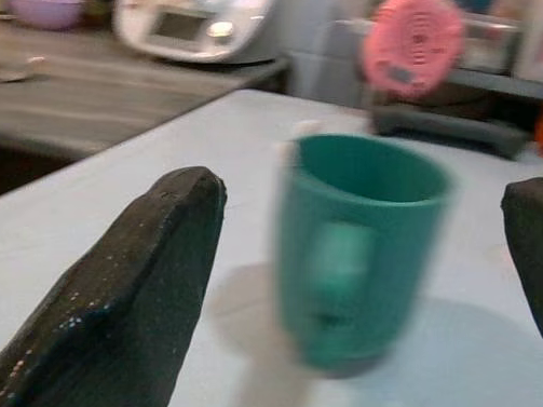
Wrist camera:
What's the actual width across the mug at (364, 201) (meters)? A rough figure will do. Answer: about 0.06 m
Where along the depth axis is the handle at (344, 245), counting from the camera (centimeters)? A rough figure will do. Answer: about 16 cm
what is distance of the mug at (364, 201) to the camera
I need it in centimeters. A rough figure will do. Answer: about 17 cm
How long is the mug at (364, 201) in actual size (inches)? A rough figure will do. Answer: about 5 in
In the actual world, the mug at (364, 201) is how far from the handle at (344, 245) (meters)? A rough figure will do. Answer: about 0.02 m
